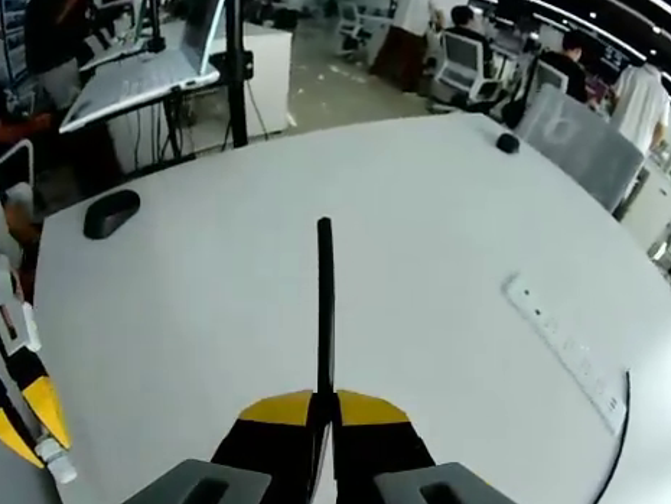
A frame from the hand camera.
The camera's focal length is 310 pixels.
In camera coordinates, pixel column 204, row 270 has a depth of 0.33 m.
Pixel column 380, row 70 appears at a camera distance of 3.10 m.
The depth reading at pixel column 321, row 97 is 2.53 m.
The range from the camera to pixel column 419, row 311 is 0.34 m.
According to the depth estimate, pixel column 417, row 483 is 0.05 m from the camera.
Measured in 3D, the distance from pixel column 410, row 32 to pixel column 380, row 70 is 0.65 m.
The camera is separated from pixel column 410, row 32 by 2.52 m.
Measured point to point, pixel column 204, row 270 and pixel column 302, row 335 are 0.14 m apart.
